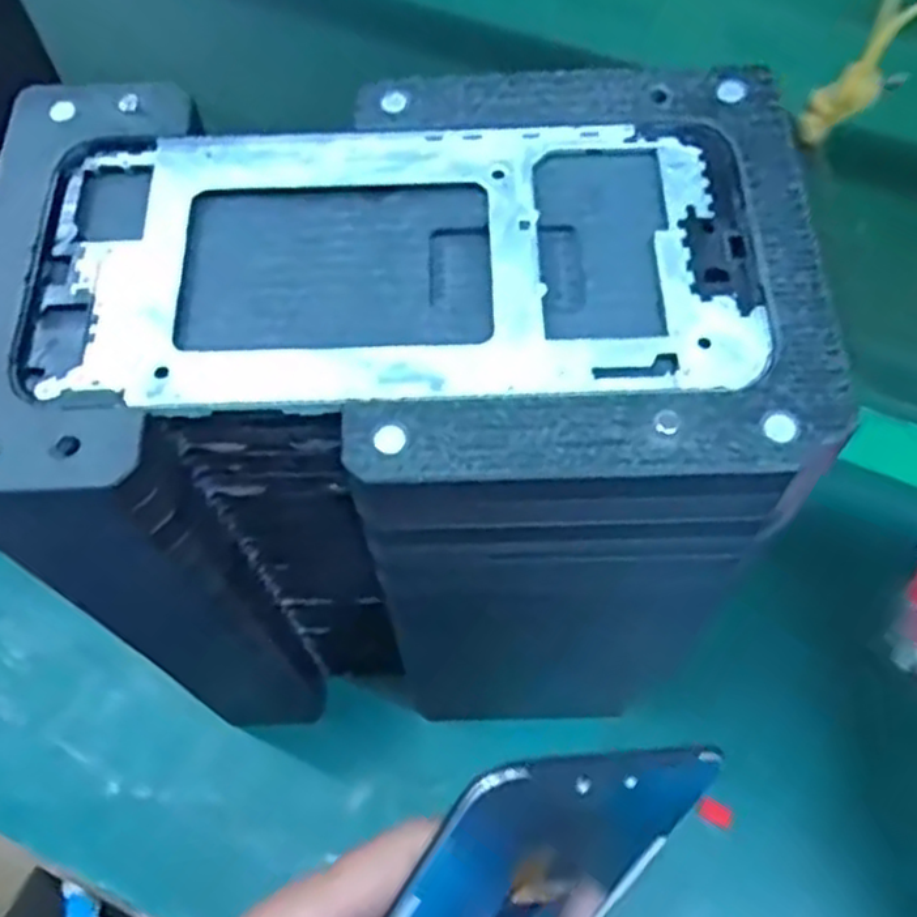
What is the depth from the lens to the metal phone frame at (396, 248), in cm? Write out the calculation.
Opposite edges: (42, 277), (746, 257)
True size across the line of sight ≈ 15.9 cm
Apparent size = √((746 - 42)² + (277 - 257)²) = 704 px
Focal length ≈ 910 px
Depth = focal length · true size / apparent size = 910 · 15.9 / 704 = 20.6 cm
